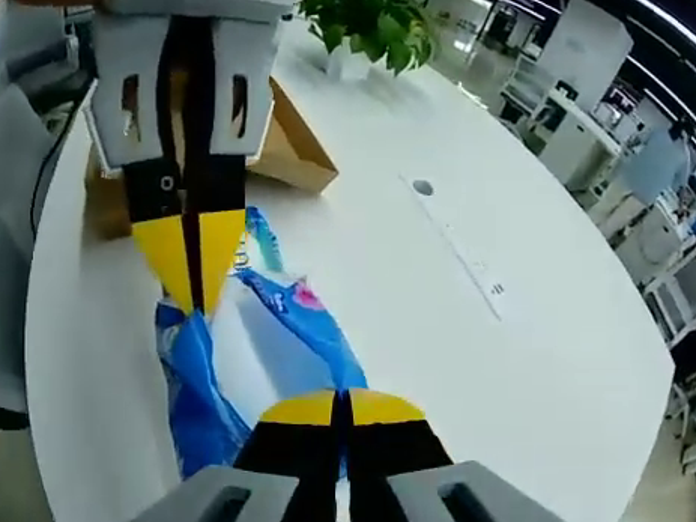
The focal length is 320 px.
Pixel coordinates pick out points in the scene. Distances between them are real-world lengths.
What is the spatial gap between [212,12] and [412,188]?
457mm

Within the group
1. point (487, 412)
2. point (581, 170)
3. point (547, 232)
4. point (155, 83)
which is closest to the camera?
point (155, 83)

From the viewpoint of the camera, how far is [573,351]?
1.305 ft

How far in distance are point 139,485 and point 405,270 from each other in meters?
0.38

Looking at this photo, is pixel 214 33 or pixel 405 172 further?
pixel 405 172

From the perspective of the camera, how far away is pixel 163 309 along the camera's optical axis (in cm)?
12.4

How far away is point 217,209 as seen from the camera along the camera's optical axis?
0.12 meters

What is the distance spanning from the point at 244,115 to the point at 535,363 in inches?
17.38

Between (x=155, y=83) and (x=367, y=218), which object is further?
(x=367, y=218)

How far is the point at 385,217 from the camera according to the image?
44.6cm

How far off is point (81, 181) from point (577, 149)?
10.598ft

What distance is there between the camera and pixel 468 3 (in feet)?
13.69

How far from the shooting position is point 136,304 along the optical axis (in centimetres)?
27.0

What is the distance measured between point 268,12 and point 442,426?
35.4 cm

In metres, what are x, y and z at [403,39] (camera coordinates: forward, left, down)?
(0.599, -0.132, -0.512)

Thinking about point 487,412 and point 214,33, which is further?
point 487,412

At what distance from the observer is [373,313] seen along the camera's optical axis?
1.140ft

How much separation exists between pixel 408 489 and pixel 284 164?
34.0cm

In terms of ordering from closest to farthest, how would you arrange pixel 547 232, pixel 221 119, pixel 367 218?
1. pixel 221 119
2. pixel 367 218
3. pixel 547 232

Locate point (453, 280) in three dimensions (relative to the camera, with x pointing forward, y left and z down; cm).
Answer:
(41.1, -14.1, 2.7)

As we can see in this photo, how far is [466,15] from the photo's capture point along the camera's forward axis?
436.6cm

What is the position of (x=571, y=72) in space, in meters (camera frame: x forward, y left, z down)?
(3.414, -3.576, -2.927)

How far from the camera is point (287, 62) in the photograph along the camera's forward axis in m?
0.73
